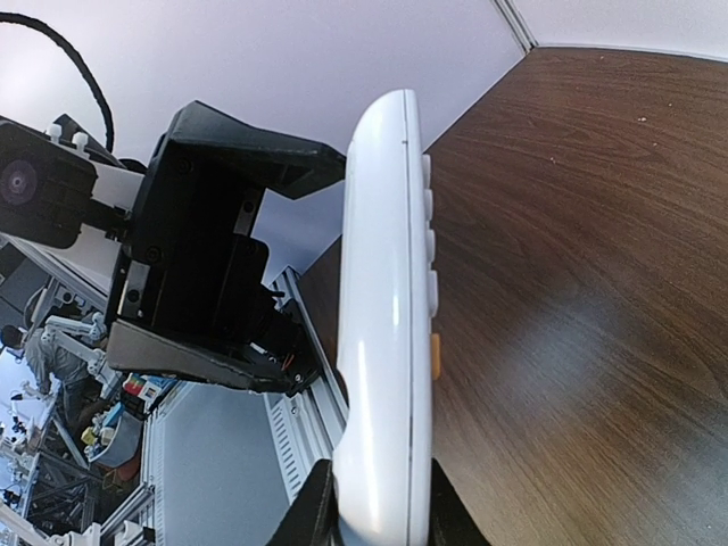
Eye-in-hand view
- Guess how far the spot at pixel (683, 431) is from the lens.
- ~203 millimeters
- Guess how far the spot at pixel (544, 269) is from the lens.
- ~381 millimeters
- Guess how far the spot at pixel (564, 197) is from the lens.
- ~414 millimeters
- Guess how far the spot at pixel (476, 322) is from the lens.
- ~401 millimeters
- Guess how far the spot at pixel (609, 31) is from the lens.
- ~506 millimeters
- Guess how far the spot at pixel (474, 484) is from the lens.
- ~294 millimeters
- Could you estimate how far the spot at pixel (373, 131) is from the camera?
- ~92 millimeters
